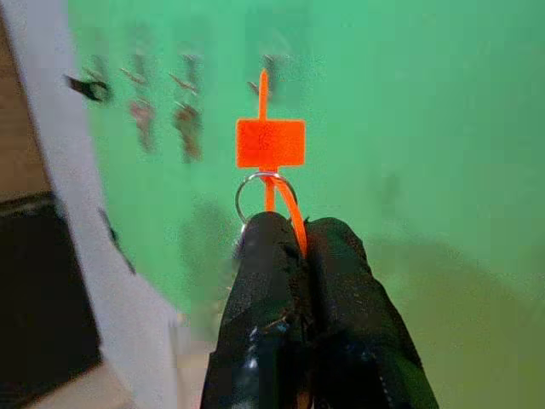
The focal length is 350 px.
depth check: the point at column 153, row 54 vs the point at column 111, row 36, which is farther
point at column 111, row 36
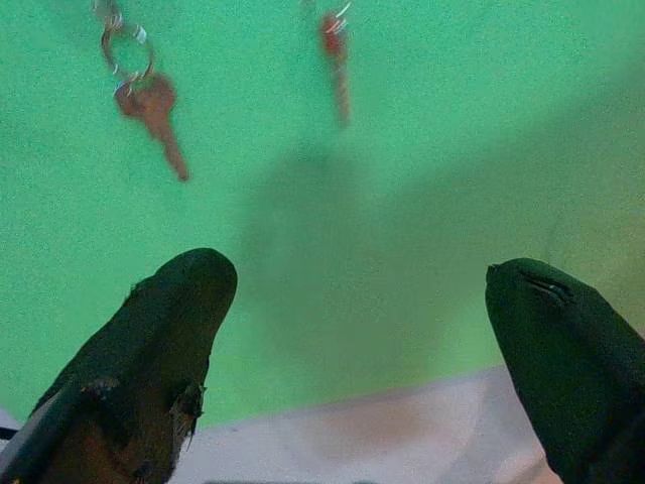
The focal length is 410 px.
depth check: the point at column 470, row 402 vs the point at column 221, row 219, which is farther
point at column 470, row 402
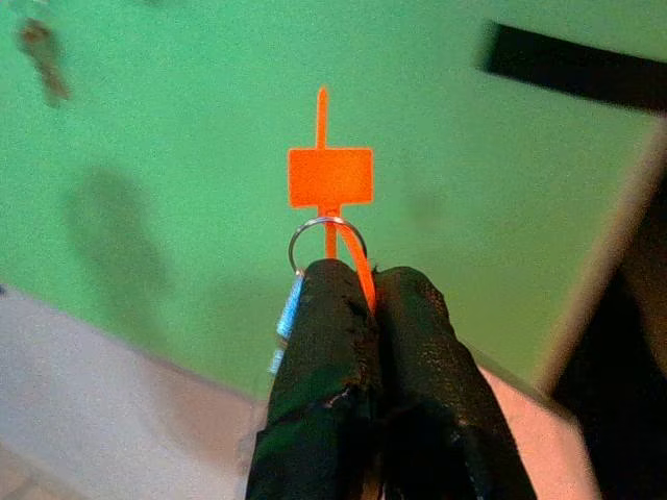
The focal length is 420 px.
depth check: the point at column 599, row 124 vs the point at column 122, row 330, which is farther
point at column 122, row 330
